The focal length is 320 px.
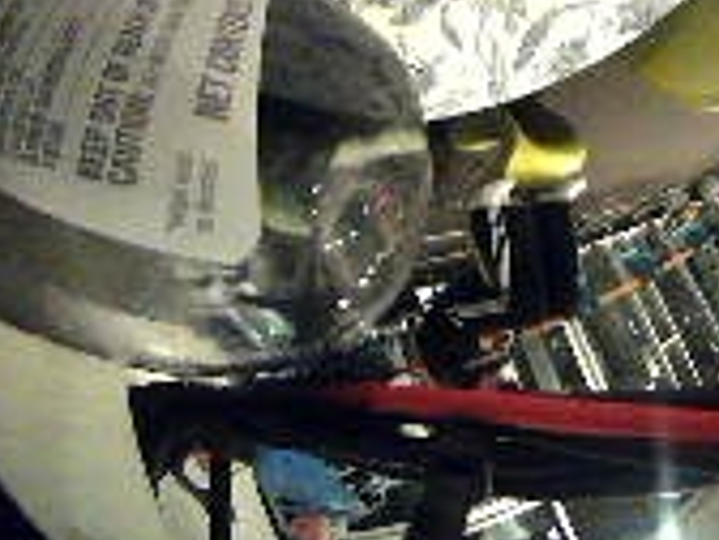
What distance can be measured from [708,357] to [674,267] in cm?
157.4

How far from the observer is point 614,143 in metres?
1.905

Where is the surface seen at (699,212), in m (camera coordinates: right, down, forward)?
(4.989, -0.340, 3.145)

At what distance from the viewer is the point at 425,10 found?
0.790 feet

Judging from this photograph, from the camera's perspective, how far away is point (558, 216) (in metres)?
1.309

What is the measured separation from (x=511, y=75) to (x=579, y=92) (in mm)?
1619

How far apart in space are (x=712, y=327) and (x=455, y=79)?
18.773ft

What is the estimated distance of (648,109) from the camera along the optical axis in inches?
59.99

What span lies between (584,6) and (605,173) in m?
3.046

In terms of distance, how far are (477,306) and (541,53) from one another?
4.575 feet

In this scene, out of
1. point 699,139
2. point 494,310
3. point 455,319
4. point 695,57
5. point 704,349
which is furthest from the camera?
point 704,349

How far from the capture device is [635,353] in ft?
11.734

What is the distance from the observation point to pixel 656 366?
3463 millimetres

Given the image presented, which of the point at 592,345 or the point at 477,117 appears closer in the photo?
the point at 477,117

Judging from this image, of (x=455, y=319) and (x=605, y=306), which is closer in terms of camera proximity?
(x=455, y=319)

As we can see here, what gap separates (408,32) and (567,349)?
446.7 centimetres

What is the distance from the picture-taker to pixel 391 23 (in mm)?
255

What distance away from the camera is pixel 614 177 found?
2.538m

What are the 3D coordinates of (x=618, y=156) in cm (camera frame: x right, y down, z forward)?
(224.8, -84.1, 212.0)

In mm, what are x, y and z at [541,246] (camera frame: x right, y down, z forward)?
(792, -61, 1316)

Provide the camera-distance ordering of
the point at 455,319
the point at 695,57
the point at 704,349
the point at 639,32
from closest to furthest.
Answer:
the point at 639,32, the point at 695,57, the point at 455,319, the point at 704,349

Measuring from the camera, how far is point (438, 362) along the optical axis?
190.0 cm
